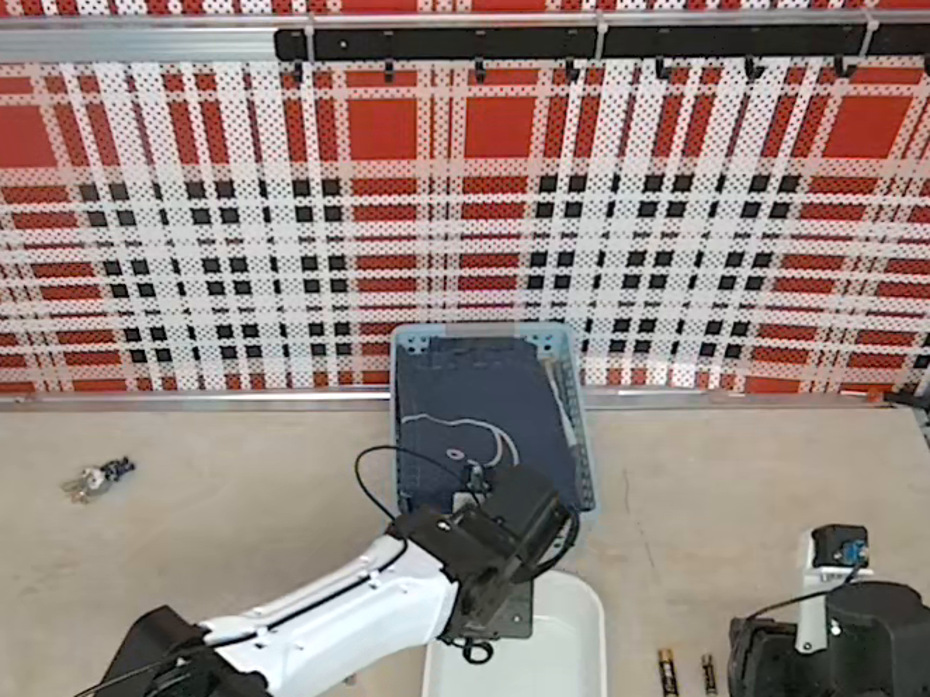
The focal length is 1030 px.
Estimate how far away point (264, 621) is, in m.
0.582
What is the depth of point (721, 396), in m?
1.275
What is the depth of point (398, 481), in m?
1.051
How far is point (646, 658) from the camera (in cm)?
100.9
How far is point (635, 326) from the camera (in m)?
1.233
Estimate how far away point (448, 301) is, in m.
1.200
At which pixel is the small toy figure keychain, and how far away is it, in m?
(82, 486), 1.130 m
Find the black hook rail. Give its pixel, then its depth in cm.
(849, 38), 90.1 cm
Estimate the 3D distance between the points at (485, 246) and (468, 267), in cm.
4.5
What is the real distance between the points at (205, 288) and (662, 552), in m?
0.590
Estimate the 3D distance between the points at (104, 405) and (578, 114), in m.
0.664
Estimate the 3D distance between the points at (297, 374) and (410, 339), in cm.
15.5
